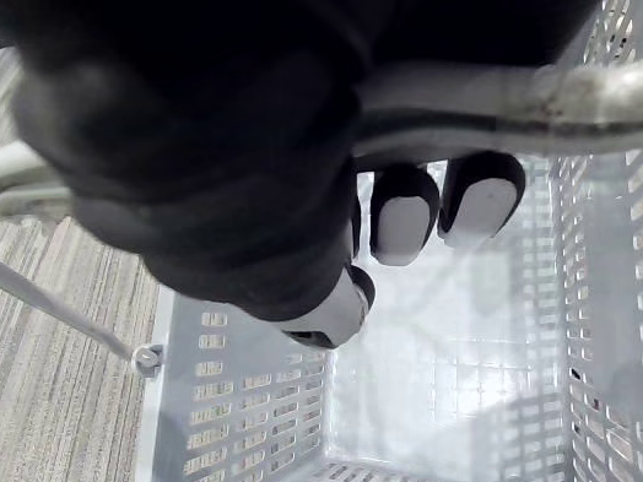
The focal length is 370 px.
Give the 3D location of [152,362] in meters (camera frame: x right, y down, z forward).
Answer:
(-0.093, 0.067, 0.202)

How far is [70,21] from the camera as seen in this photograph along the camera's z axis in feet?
0.139

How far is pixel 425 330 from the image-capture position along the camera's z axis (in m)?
0.394

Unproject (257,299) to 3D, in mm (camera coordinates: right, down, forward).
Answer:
(-14, 13, 79)

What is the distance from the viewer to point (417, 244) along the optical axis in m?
0.105

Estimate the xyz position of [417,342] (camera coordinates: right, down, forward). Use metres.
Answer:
(0.099, 0.105, 0.372)

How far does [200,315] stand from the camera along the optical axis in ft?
0.717

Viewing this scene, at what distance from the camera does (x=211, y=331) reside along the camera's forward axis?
0.753 feet

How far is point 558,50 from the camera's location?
6.8 centimetres

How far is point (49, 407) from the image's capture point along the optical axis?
2.055 feet

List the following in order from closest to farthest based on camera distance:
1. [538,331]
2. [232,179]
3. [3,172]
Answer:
[232,179], [3,172], [538,331]

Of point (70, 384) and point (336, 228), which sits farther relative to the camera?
point (70, 384)

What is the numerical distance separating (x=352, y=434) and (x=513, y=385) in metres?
0.162

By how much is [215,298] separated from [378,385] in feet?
1.022

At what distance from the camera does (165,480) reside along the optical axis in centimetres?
20.0

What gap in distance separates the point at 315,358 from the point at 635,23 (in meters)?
0.313

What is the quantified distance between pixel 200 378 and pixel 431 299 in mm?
232

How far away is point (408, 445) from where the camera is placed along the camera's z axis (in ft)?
1.082

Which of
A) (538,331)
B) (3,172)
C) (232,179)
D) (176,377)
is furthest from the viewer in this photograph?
(538,331)

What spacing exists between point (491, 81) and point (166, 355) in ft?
0.669

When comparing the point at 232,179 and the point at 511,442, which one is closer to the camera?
the point at 232,179

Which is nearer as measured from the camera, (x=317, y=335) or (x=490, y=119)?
(x=490, y=119)

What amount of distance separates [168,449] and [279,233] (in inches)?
7.89
